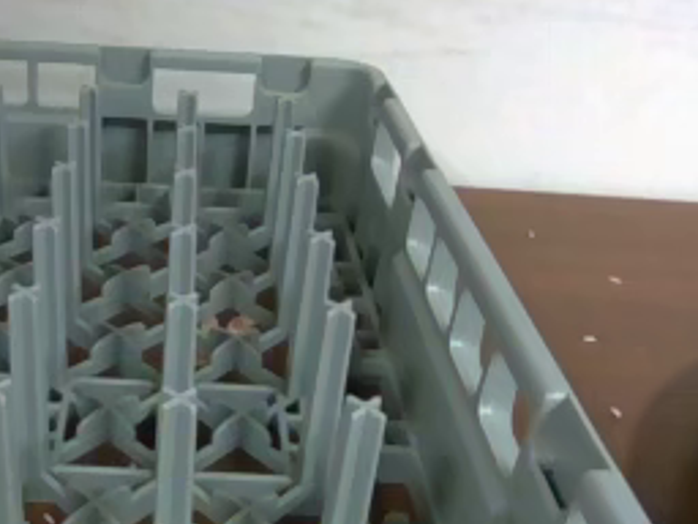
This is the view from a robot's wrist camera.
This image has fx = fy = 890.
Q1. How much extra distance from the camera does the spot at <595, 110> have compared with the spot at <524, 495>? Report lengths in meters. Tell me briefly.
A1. Just about 0.374 m.

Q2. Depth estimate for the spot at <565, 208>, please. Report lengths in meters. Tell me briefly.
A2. About 0.647 m from the camera.

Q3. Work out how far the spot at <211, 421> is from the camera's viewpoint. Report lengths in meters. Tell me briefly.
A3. Its depth is about 0.368 m.

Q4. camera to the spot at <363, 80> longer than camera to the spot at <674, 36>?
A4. No

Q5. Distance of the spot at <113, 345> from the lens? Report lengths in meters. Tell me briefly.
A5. The depth is 0.389 m.

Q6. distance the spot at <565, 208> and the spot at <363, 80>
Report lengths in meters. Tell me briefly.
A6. Estimated: 0.197 m.

